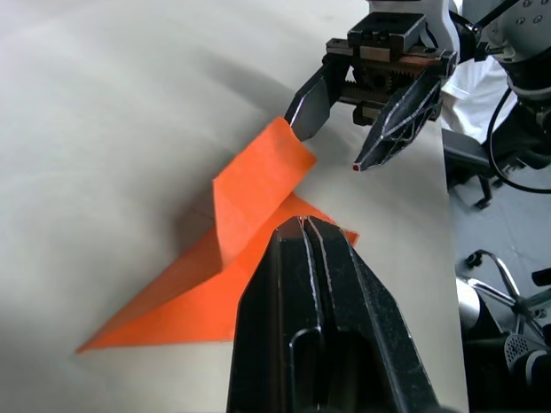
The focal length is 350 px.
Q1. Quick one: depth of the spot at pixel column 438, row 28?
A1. ~20.7 centimeters.

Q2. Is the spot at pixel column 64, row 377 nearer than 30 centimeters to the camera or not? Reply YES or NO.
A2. YES.

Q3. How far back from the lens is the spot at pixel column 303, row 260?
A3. ~7.1 centimeters.

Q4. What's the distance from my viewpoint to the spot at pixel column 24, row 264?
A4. ~13.3 centimeters.

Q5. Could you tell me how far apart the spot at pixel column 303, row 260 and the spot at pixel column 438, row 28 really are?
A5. ~20.2 centimeters.

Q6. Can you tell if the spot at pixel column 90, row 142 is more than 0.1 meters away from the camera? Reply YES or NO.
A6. YES.

